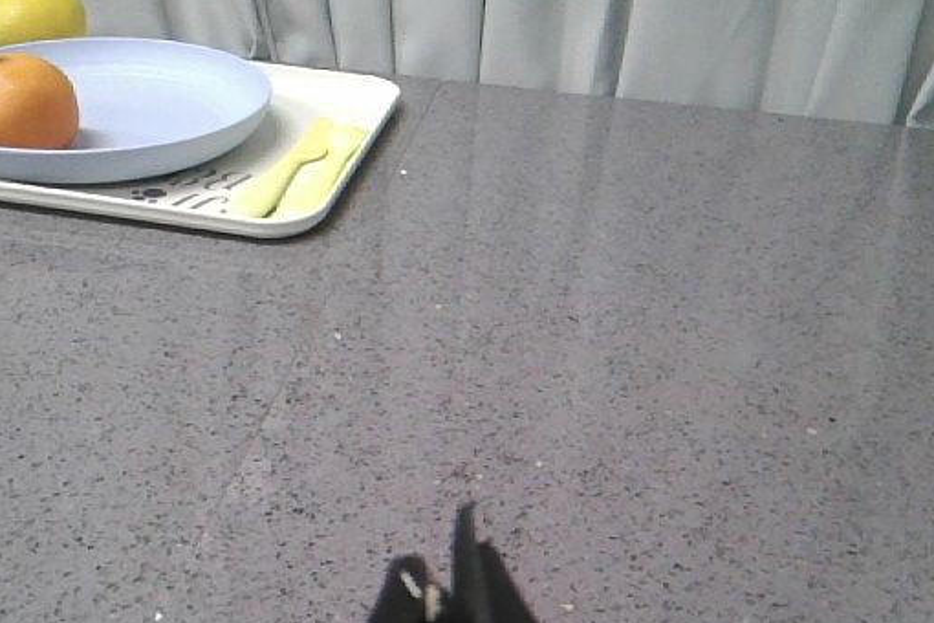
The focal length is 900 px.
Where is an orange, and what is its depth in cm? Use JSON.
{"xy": [6, 98], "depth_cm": 50.6}
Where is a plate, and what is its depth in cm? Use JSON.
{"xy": [165, 107], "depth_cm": 65.5}
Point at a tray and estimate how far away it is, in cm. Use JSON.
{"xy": [189, 198], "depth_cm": 52.9}
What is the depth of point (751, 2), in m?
0.687
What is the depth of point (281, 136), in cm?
62.0
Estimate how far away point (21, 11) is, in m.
0.658
